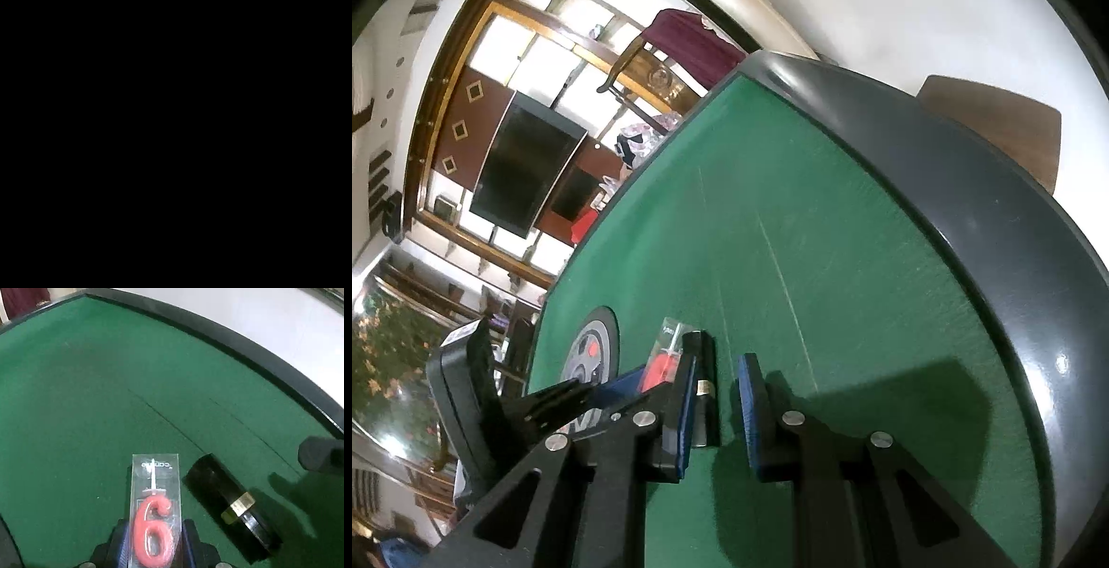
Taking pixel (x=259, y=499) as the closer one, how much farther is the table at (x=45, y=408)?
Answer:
3.9 centimeters.
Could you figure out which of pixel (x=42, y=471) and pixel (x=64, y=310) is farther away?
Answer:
Pixel (x=64, y=310).
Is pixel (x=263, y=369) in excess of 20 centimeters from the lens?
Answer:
Yes.
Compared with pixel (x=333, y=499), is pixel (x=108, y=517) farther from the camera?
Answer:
No.
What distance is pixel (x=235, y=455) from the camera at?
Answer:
17.3 centimeters.
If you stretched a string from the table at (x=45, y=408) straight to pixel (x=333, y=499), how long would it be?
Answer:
28.6 centimeters.
